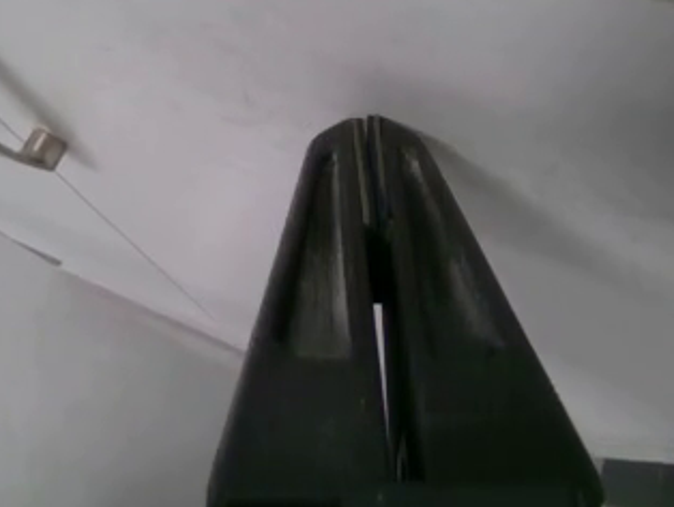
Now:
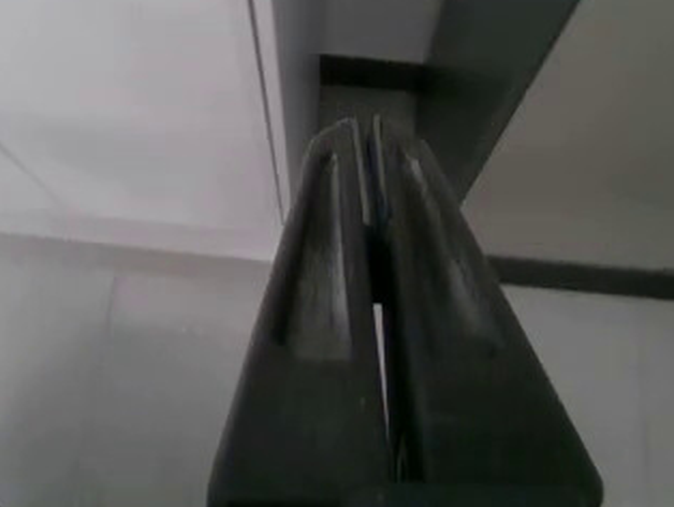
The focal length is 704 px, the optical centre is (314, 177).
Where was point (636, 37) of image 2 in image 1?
out of view
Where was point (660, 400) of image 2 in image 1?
out of view
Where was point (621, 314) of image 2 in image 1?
out of view
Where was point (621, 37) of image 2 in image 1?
out of view
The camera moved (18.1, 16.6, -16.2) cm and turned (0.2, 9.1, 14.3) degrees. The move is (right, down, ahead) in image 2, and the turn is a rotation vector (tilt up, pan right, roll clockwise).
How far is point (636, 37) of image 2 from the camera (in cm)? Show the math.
Same point in image 1: out of view, so can't triangulate
Depth by eye ≈ 45.3 cm
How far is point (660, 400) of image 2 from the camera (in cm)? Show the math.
Same point in image 1: out of view, so can't triangulate
Depth by eye ≈ 102.0 cm
